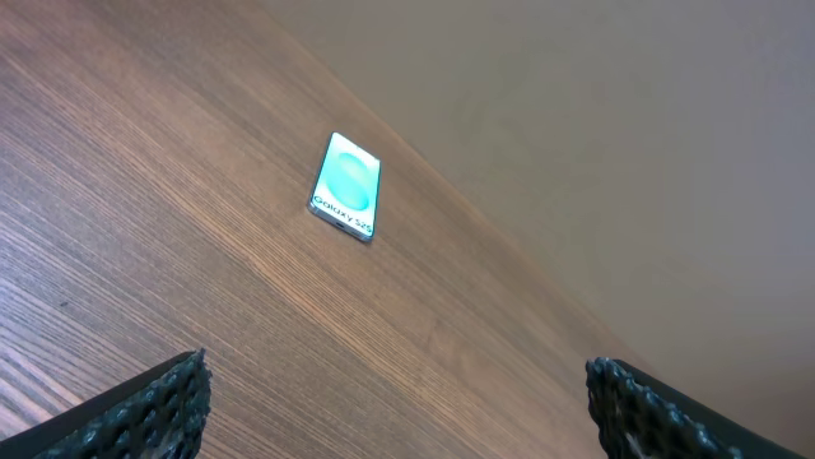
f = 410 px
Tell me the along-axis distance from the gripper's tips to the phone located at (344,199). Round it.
It's 31 cm.
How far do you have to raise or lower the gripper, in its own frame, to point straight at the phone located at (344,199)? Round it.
It's 8 cm down in the gripper's frame.
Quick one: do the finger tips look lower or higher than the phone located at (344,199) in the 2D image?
The finger tips are lower in the 2D image.
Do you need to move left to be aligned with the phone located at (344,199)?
yes
